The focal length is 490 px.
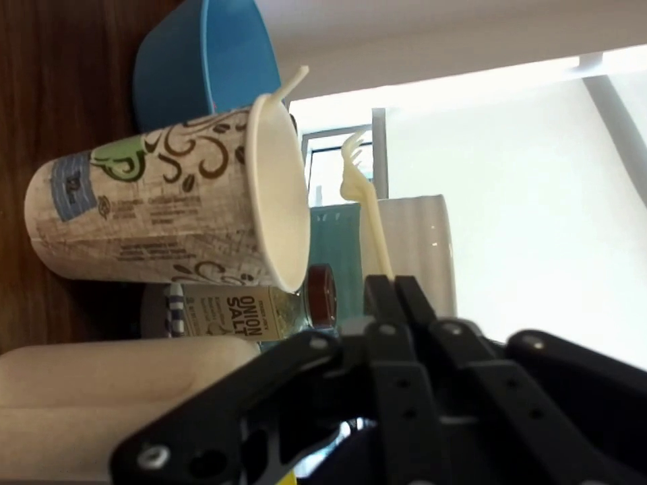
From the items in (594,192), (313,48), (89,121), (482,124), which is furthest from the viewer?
(313,48)

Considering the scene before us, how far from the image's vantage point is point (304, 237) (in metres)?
0.259

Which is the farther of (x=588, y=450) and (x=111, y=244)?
(x=111, y=244)

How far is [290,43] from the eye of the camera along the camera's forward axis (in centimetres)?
177.9

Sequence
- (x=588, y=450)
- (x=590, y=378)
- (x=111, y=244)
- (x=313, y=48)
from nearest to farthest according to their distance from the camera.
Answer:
(x=588, y=450) → (x=590, y=378) → (x=111, y=244) → (x=313, y=48)

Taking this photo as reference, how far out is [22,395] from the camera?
0.565ft

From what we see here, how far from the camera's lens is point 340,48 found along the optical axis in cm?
177.7

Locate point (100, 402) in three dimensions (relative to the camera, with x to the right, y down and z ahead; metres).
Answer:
(-0.073, 0.052, 0.158)

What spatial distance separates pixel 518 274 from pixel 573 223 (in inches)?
7.29

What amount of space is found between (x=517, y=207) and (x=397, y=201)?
0.972 meters

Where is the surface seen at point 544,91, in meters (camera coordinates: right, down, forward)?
(0.639, -0.439, 1.466)

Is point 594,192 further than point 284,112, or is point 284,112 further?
point 594,192

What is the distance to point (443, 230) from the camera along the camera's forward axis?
39.7 centimetres

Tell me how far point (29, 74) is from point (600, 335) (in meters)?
1.170

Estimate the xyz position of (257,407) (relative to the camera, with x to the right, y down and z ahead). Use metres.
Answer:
(-0.013, 0.033, 0.097)

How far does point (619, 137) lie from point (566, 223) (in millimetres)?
290

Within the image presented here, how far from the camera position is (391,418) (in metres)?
0.088

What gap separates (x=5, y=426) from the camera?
140mm

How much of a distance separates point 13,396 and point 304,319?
187mm

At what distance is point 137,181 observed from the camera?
20.0cm

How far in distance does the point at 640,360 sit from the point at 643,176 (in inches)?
18.01

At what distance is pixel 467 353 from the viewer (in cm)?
11.8

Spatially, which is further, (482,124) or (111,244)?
(482,124)
